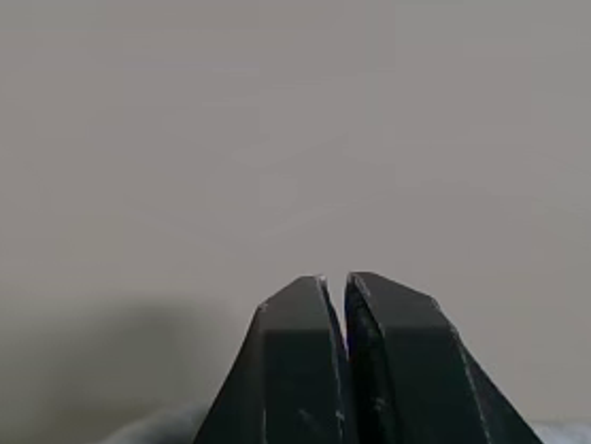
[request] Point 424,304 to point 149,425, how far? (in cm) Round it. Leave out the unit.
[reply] 4
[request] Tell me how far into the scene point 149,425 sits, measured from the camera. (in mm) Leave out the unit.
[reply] 97
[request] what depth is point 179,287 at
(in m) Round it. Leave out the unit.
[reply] 0.12
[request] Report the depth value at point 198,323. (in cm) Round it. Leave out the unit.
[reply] 12
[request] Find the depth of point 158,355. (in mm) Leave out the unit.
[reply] 110
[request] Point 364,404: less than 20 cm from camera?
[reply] Yes.
